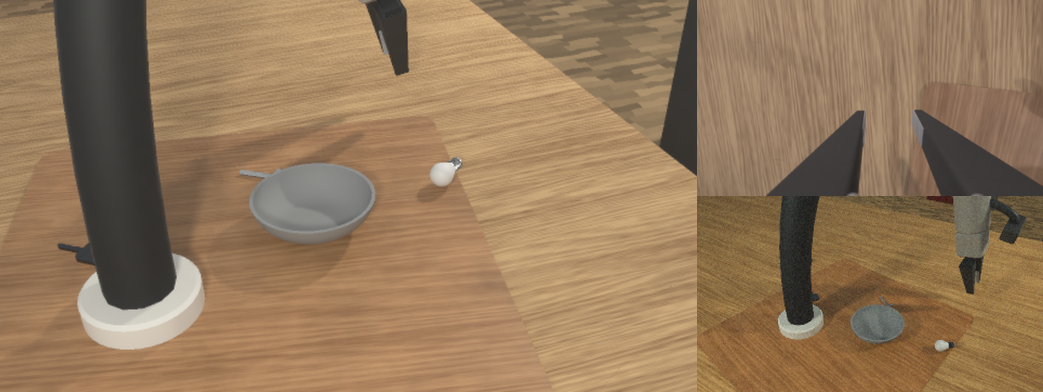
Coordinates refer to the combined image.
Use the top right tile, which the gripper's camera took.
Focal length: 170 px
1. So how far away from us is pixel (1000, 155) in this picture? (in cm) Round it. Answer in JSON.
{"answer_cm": 17}
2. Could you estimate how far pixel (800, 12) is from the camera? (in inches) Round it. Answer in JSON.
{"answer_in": 8}
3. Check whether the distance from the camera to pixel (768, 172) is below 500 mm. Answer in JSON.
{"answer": true}
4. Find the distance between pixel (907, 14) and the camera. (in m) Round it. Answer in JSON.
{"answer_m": 0.17}
